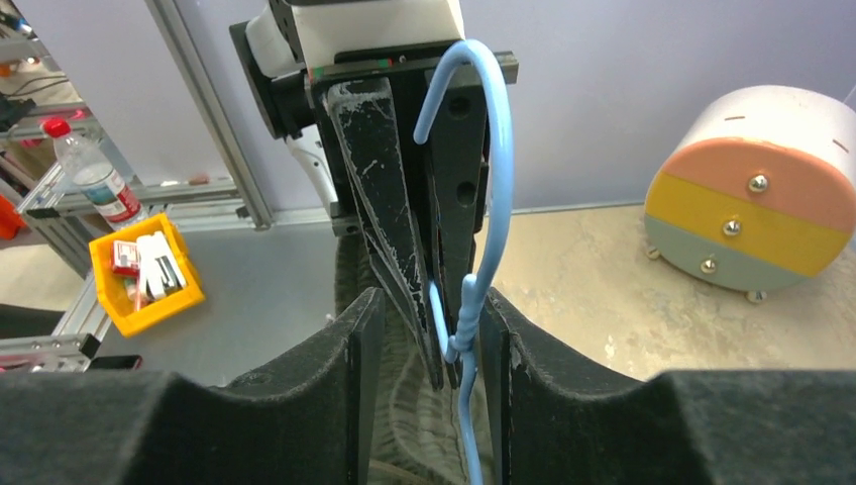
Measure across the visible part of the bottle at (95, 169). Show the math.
Physical span ≈ 6.5 cm
Endpoints: (76, 185), (108, 159)
Span in the image = √((108 - 76)² + (185 - 159)²) = 41 px
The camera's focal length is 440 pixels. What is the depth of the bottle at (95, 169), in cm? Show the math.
Distance from the camera = focal length · physical span / span in the image = 440 · 6.5 / 41 = 69.8 cm
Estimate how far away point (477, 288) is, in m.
0.133
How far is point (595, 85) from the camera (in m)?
0.696
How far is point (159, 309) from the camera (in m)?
0.651
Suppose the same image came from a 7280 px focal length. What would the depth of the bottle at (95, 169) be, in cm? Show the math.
Distance from the camera = focal length · physical span / span in the image = 7280 · 6.5 / 41 = 1154.1 cm
